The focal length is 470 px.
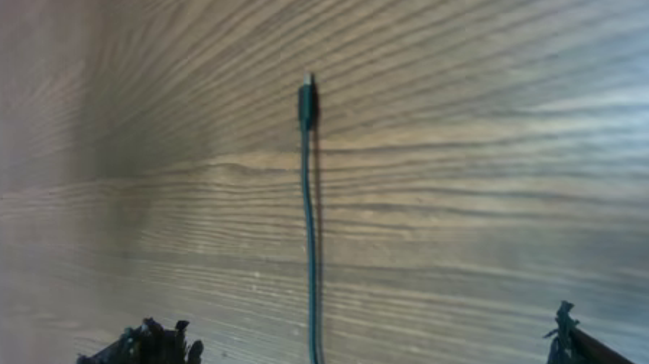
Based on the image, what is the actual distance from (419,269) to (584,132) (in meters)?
0.104

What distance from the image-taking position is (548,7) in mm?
182

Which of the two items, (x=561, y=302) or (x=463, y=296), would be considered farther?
(x=463, y=296)

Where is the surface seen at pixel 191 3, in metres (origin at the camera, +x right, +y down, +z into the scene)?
(-0.097, -0.132, 0.354)

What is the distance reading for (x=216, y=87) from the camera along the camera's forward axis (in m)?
0.343

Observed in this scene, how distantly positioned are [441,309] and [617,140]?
0.115m

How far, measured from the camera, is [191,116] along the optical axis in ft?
1.205

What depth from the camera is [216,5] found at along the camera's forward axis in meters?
0.333

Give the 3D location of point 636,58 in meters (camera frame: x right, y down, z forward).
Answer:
(0.116, -0.046, 0.163)

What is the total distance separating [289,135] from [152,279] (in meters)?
0.228

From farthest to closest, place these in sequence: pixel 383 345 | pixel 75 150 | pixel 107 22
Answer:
pixel 75 150
pixel 107 22
pixel 383 345

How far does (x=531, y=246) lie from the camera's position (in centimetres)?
19.7

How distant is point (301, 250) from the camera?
299 mm

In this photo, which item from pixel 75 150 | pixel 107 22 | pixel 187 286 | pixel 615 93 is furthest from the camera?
pixel 75 150

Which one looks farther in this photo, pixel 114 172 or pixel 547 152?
pixel 114 172

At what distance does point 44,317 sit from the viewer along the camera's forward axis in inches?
26.01

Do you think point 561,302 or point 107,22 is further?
point 107,22

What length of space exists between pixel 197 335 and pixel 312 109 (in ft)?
0.748

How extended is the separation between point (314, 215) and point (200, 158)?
0.405 ft

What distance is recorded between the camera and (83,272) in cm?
54.9

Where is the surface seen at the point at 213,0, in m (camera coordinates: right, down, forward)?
(-0.077, -0.127, 0.335)

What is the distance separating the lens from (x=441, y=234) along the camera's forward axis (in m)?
0.227

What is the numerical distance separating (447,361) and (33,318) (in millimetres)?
660
